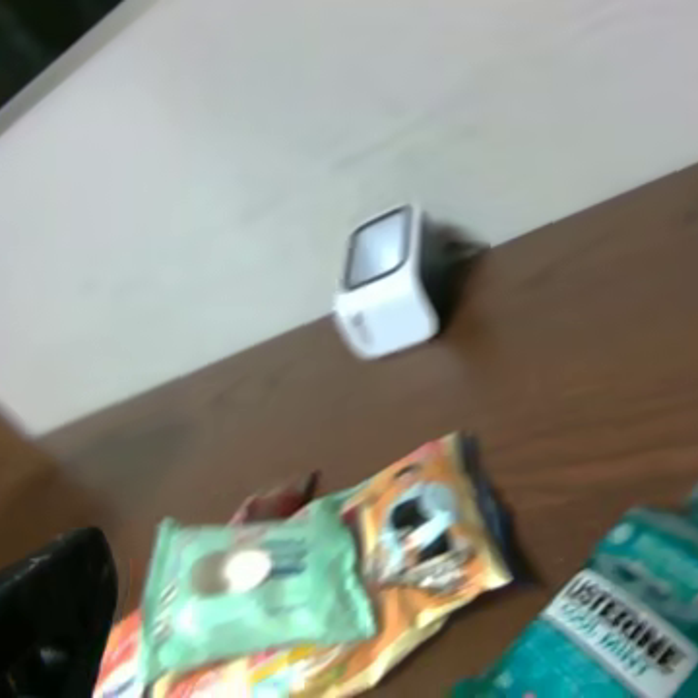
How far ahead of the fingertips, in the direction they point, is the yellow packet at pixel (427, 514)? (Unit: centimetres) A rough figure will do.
18 cm
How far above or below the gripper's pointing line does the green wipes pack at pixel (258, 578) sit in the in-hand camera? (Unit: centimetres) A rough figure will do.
16 cm down
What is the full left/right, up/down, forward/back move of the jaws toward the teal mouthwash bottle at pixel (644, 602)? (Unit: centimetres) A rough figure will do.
8 cm right, 11 cm down, 10 cm forward
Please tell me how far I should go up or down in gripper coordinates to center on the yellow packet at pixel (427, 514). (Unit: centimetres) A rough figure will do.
14 cm down
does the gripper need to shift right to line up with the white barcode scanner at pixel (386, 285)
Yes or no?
no
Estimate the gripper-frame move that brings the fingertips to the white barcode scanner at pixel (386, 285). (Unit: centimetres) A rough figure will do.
3 cm left, 10 cm down, 43 cm forward
